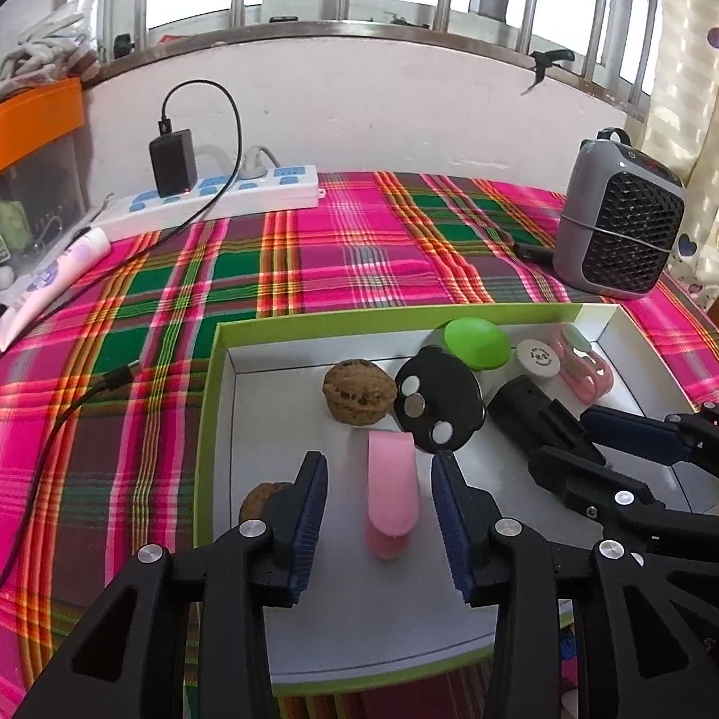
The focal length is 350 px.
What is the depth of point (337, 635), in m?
0.099
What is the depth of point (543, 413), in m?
0.146
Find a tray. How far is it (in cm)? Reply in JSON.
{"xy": [370, 623], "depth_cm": 10.4}
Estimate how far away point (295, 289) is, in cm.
22.2
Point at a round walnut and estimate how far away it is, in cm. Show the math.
Position in the image: (357, 389)
Edges: (324, 380), (391, 406)
Size in the image = sqrt((391 - 324)^2 + (406 - 380)^2) = 72 px
Physical size ≈ 3.0 cm
Distance from the camera = focal length * physical size / size in the image = 350 * 3.0 / 72 = 14.6 cm
